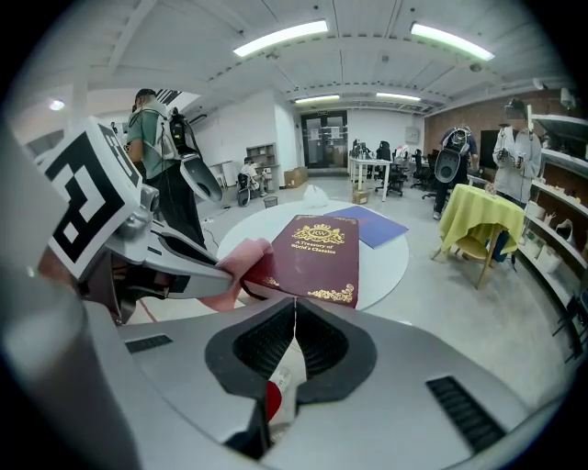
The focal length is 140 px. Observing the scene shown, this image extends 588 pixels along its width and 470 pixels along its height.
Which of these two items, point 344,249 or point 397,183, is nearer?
point 344,249

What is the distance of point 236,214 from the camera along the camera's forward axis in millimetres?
2577

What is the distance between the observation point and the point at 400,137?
370.8cm

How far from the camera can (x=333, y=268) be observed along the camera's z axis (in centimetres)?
18.6

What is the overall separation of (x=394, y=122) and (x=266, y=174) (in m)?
4.792

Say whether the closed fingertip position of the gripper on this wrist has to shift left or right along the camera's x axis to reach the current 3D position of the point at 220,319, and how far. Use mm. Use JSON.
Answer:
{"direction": "left", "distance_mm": 36}

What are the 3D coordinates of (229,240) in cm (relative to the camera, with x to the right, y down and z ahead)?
(-18.7, 2.8, 36.6)

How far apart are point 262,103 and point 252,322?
451.0cm

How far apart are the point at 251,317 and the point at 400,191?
11.753 feet

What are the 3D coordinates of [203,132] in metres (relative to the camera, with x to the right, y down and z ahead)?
(-3.094, -3.248, 3.584)

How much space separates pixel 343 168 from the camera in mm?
5104

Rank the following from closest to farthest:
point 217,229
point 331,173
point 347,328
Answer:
point 347,328
point 217,229
point 331,173

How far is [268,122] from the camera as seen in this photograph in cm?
311.5

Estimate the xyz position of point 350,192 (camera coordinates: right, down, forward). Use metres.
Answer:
(1.260, -0.877, 3.073)

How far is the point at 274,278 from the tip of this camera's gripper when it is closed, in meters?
0.077

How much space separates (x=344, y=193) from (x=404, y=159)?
77.95 inches

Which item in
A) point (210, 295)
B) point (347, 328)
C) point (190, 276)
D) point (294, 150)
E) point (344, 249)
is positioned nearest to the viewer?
point (347, 328)

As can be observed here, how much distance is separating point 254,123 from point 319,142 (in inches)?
104.51

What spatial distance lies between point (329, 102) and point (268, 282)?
567.6cm

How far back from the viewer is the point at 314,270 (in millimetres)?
187

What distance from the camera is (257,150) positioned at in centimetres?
350.5

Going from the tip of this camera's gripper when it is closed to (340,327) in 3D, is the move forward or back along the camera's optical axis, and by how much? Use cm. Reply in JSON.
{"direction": "back", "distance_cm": 4.4}

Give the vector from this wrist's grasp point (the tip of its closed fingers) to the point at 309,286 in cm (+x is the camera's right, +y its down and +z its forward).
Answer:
(2.3, 1.7, 5.7)

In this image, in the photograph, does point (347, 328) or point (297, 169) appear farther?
point (297, 169)

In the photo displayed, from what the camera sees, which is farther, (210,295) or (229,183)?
(229,183)

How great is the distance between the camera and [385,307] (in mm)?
786

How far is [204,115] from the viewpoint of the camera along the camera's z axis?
3.046m
